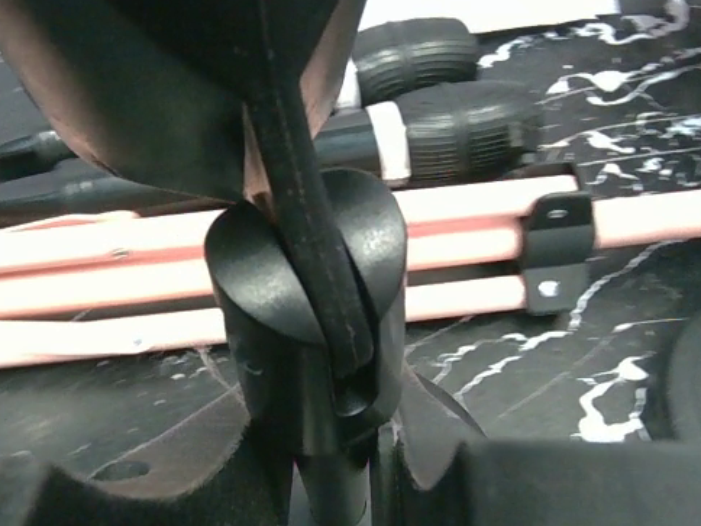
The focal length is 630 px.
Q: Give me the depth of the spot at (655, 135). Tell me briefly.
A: 31 cm, roughly.
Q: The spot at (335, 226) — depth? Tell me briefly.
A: It's 7 cm away.
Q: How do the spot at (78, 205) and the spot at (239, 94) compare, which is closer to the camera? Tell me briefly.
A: That's the spot at (239, 94).
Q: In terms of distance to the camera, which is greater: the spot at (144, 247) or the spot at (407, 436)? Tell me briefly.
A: The spot at (144, 247) is farther.
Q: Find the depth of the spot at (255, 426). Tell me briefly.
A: It's about 10 cm away.
